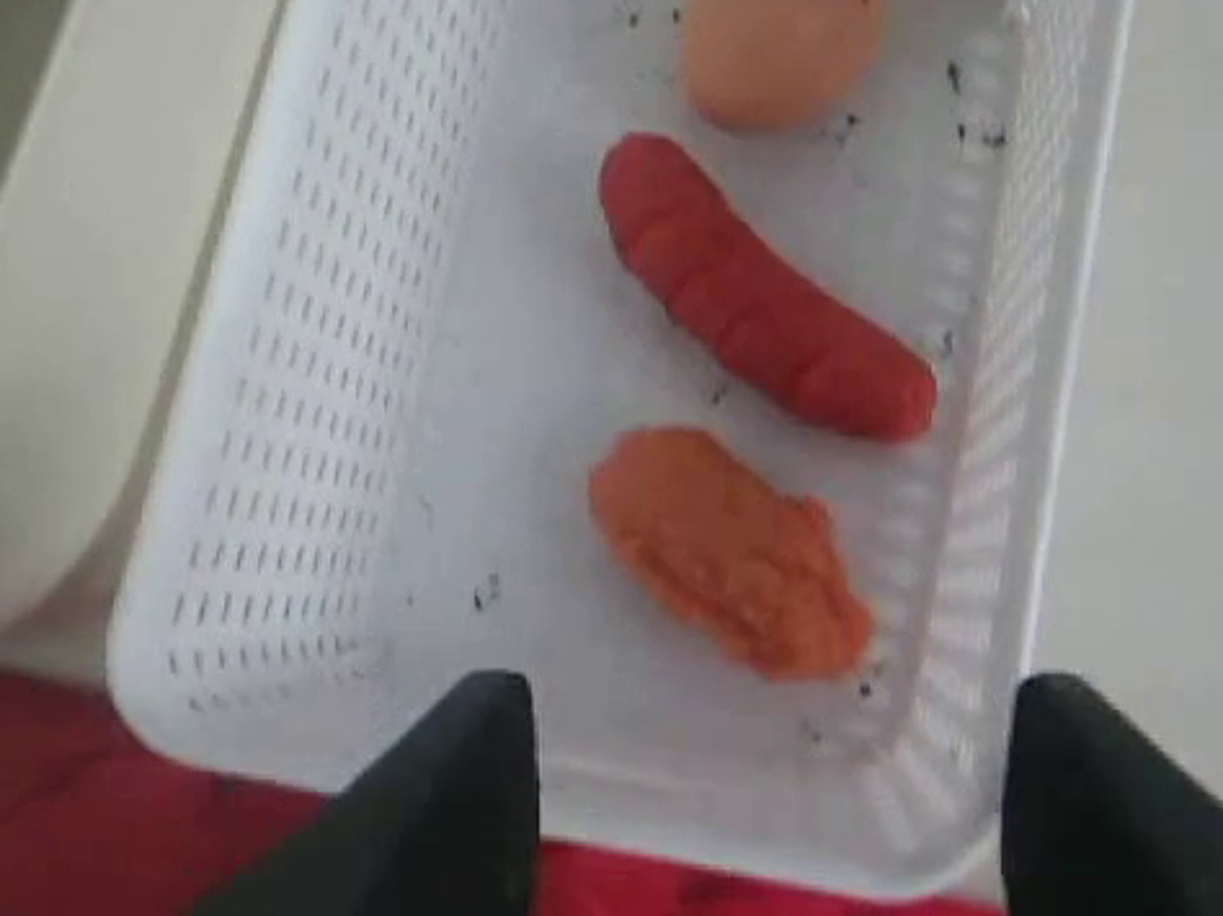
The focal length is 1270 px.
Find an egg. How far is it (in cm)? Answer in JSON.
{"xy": [785, 11], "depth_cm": 28.4}
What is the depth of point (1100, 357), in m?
0.296
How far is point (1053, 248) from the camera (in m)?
0.219
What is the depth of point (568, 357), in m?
0.299
